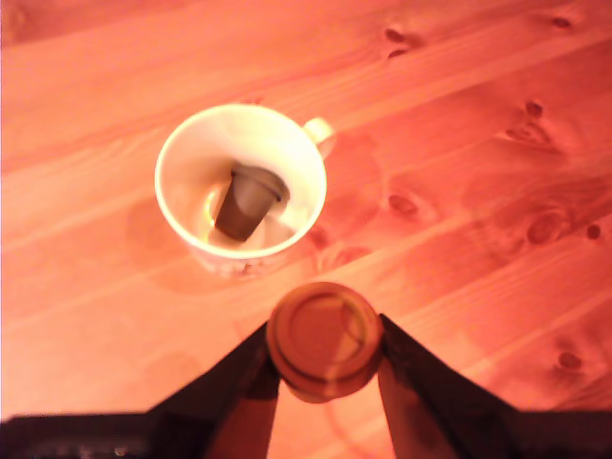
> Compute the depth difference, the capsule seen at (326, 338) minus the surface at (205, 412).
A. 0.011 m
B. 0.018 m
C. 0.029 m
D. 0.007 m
C.
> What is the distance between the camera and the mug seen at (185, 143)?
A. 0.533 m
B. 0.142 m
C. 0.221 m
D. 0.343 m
C.
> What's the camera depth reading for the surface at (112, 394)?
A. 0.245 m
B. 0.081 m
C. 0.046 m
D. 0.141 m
A.
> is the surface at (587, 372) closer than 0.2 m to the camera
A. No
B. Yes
A.
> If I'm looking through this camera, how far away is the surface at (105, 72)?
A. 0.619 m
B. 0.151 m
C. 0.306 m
C.
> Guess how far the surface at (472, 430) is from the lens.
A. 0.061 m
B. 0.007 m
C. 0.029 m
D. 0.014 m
A.
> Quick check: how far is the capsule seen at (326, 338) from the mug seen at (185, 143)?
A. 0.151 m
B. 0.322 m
A.
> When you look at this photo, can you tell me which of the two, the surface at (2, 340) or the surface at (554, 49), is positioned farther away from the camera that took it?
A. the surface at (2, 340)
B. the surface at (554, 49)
B.
